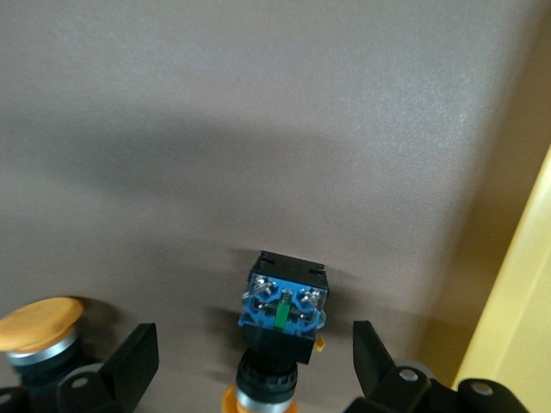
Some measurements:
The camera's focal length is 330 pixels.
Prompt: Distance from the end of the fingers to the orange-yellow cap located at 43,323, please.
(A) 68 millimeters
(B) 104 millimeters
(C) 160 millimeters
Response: (B)

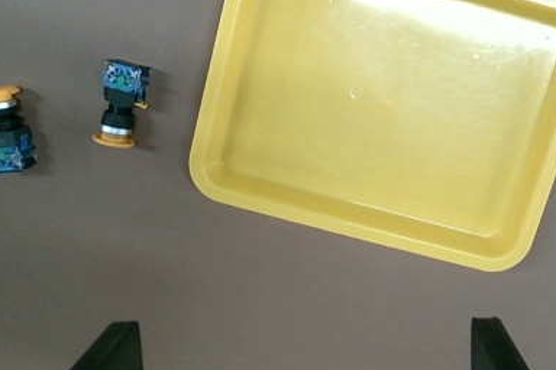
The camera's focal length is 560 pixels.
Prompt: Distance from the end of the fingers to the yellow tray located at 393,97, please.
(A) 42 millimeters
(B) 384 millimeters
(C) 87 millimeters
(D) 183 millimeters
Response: (B)

